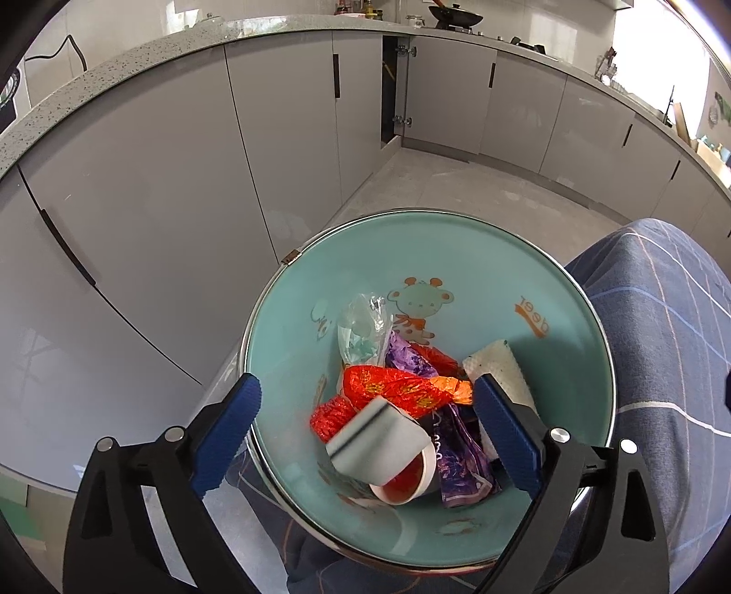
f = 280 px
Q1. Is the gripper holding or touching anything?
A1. The gripper's fingers are open, and nothing is held between them.

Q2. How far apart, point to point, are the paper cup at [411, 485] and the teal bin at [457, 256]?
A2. Around 7.3 inches.

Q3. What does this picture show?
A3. A two-fingered gripper is poised above a round, pale teal container of wrappers and other litter on a kitchen floor, with blue checked fabric beside it.

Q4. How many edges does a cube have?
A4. Twelve

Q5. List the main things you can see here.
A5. Gripper fingers, round container, wrappers, white cup, grey cabinets, speckled countertop, wok, blue checked fabric

